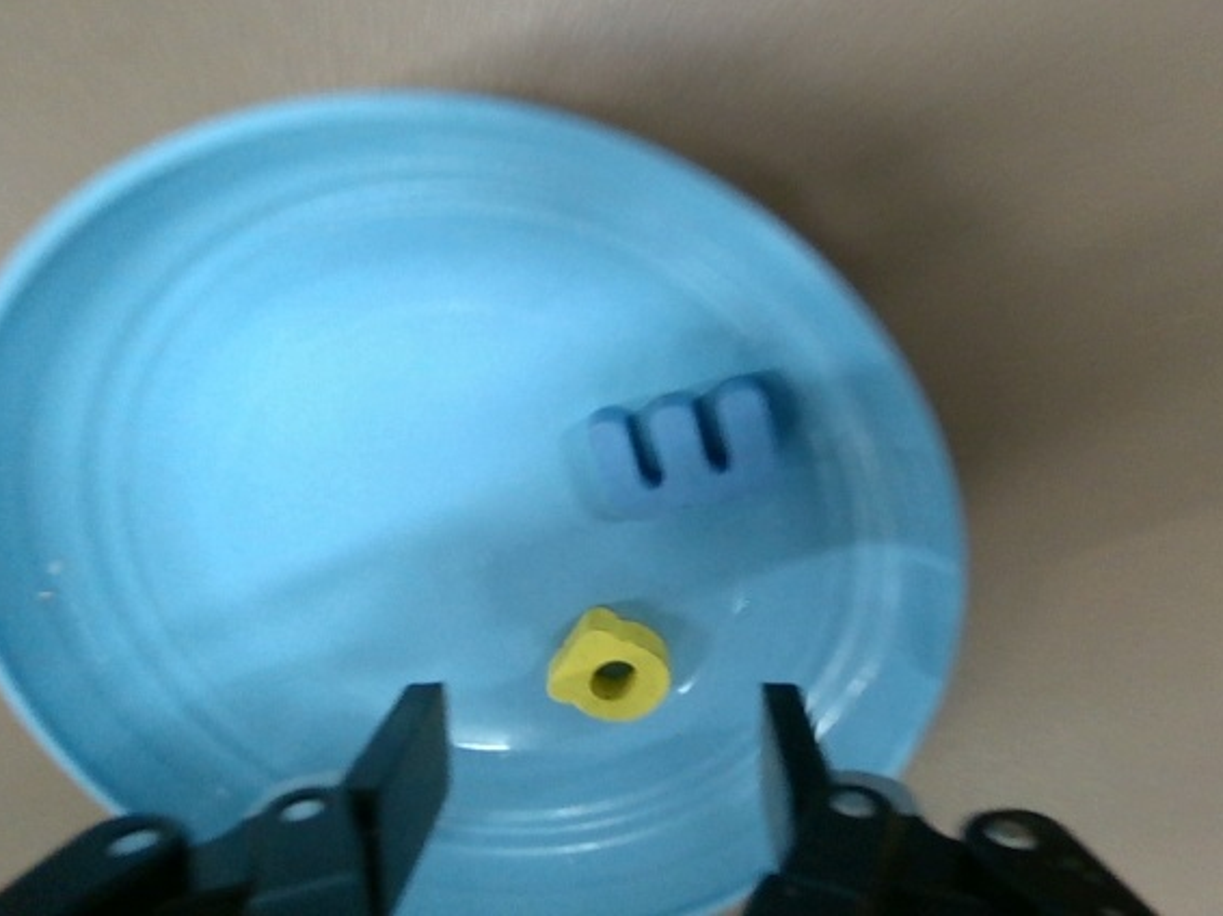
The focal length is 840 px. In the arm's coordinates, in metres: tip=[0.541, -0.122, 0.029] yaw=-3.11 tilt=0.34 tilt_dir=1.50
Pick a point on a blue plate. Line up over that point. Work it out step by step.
Blue plate: at (217, 439)
Spot straight below the gripper: (611, 647)
Offset right in the picture ≈ -0.081 m
Offset up in the picture ≈ 0.049 m
Picture right, in the arm's axes = (cos(yaw), sin(yaw)) = (cos(-3.11), sin(-3.11)) = (-1.000, -0.032)
Picture up, in the arm's axes = (-sin(yaw), cos(yaw)) = (0.032, -1.000)
Move = offset right × picture right + offset up × picture up = -0.081 × (-1.000, -0.032) + 0.049 × (0.032, -1.000) = (0.083, -0.046) m
Target = tip + move = (0.541, -0.122) + (0.083, -0.046) = (0.624, -0.168) m
Length of the move = √(0.083² + (-0.046)²) = 0.095 m
Lined up already (within 0.02 m)? 0.095 ≥ 0.02, so no
